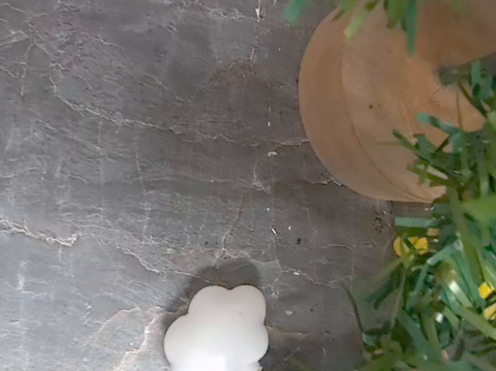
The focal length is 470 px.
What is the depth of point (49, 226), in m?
0.21
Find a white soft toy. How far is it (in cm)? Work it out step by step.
Pixel: (219, 336)
Edge pixels: (164, 347), (267, 339)
Span in the image = sqrt((267 - 164)^2 + (347 - 339)^2) = 103 px
Real span: about 4.8 cm
Depth = focal length * real span / span in the image = 470 * 4.8 / 103 = 21.9 cm
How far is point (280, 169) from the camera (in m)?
0.24
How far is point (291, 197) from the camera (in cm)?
24.5
